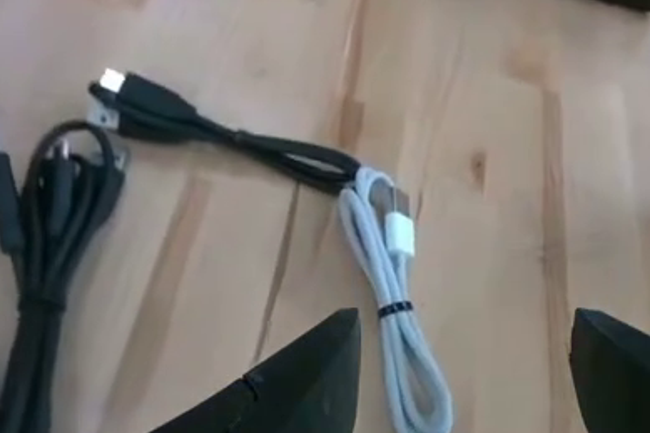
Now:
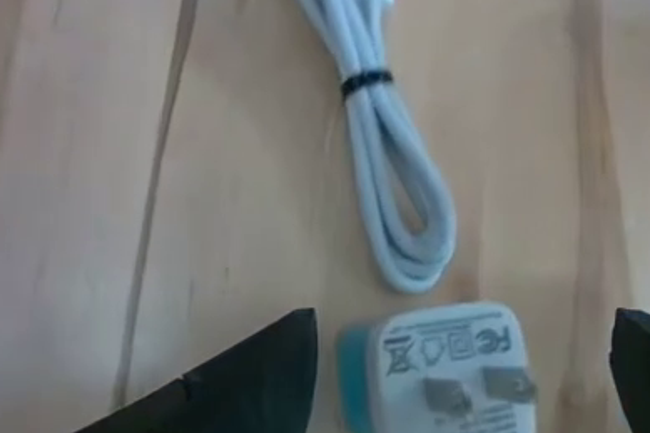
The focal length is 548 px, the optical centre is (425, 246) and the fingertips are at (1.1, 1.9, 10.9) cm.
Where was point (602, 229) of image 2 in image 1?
[567, 413]
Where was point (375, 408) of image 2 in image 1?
out of view
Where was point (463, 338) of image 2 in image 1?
out of view
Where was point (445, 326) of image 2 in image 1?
out of view
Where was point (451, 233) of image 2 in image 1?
[449, 414]
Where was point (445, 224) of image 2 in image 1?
[444, 408]
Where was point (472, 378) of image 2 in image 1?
out of view
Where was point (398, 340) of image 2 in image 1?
out of view
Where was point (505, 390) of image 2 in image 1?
out of view
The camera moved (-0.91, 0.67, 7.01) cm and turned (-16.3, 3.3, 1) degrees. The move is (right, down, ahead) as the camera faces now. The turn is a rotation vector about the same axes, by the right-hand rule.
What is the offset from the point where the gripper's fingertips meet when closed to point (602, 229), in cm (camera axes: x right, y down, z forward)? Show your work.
In image 1: (567, 413)
Lens distortion: small
Without the rotation = (567, 413) rotated by (16.3, -3.3, -1) degrees = (530, 249)
Disparity in x = 530 - 602 = -72 px
Pixels from centre = 530 - 425 = 105 px
Depth = (focal length * move right - pixels from centre * move ahead) / disparity = (548 * (-0.91) - 105 * 7.01) / (-72) = (-498.68 - 736.05) / (-72) = -1234.73 / (-72) = 17.1 cm
Right of the camera = (x - centre x) * depth / focal length = (602 - 425) * 17.1 / 548 = 5.5 cm
Down from the camera = (y - centre y) * depth / focal length = (229 - 246) * 17.1 / 548 = -0.5 cm
From the fingertips = (right, down, depth) - fingertips = (5.5, -0.5, 17.1) - (1.1, 1.9, 10.9) = (4.4, -2.4, 6.2) cm
Is that point where the fingertips would close? no
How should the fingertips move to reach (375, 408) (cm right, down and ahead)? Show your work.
In image 1: out of view, so can't triangulate
Depth ~ 10.7 cm
Right of the camera = (x - centre x) * depth / focal length = (375 - 425) * 10.7 / 548 = -1.0 cm
Down from the camera = (y - centre y) * depth / focal length = (408 - 246) * 10.7 / 548 = 3.2 cm
From the fingertips = (right, down, depth) - fingertips = (-1.0, 3.2, 10.7) - (1.1, 1.9, 10.9) = (-2.1, 1.3, -0.2) cm
Is that point where the fingertips would close? maybe
